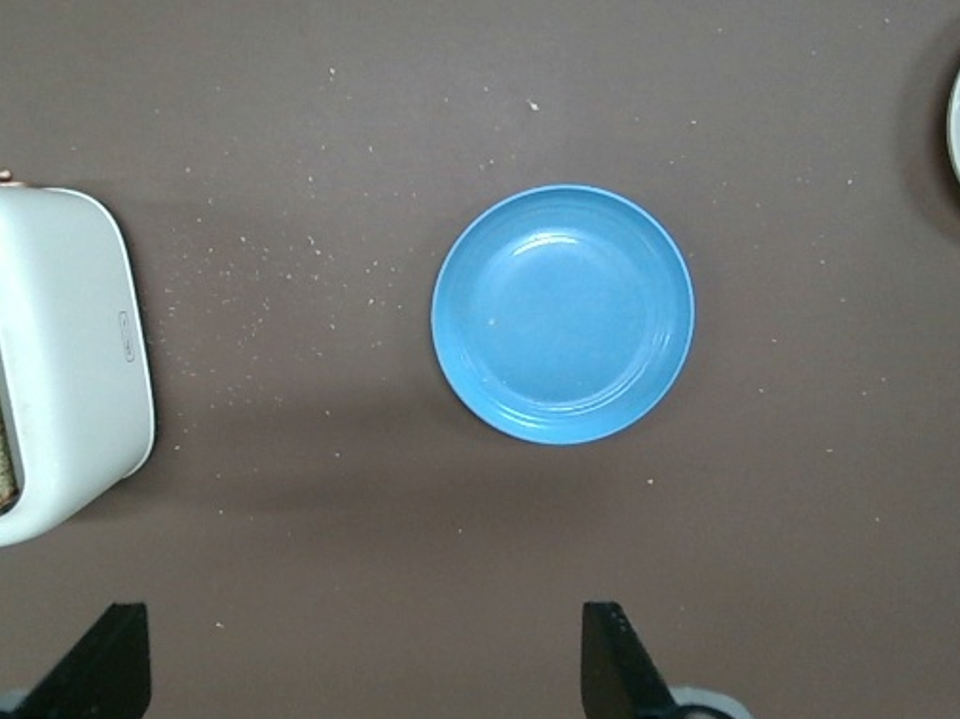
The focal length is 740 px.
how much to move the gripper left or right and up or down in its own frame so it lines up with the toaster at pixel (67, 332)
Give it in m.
0.207 left, 0.041 up
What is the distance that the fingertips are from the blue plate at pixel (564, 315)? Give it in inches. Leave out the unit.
17.2
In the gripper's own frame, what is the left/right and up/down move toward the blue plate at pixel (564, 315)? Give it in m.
0.126 right, 0.045 up
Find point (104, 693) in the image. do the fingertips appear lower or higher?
higher
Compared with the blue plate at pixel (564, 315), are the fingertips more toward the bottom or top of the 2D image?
bottom
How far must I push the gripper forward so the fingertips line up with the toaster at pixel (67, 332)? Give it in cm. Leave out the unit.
29.6
